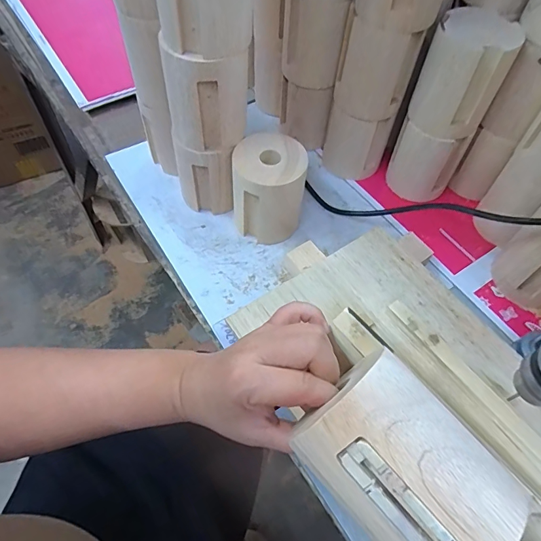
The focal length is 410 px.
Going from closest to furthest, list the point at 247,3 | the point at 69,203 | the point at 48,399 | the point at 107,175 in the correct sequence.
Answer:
1. the point at 48,399
2. the point at 247,3
3. the point at 107,175
4. the point at 69,203

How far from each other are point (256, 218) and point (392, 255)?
0.517ft

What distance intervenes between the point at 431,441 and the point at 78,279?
1.250 metres

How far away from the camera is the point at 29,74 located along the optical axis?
781 millimetres

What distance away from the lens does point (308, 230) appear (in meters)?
0.510

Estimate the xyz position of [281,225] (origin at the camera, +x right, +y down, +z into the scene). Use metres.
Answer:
(0.012, -0.052, 0.474)

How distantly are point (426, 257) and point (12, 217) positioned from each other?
1415 millimetres

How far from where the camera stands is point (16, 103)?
128.9cm

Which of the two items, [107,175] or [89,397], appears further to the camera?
[107,175]

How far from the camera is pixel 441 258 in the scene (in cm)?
49.2

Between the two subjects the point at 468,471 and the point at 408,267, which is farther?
the point at 408,267

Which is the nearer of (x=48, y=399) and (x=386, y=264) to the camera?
(x=48, y=399)

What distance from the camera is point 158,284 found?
1257 mm

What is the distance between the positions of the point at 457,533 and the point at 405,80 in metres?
0.421

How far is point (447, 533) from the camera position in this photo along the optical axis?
190mm

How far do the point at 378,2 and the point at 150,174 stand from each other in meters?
0.335

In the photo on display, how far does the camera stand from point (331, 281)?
1.427ft

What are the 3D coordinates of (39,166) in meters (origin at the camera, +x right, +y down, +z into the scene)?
(-0.823, -0.370, 1.468)

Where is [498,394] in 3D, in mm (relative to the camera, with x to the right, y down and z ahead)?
(207, 113, 374)

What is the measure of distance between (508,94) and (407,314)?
10.25 inches

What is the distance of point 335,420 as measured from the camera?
204 millimetres

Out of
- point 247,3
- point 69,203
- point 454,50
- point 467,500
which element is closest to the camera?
point 467,500

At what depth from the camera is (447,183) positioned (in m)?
0.525
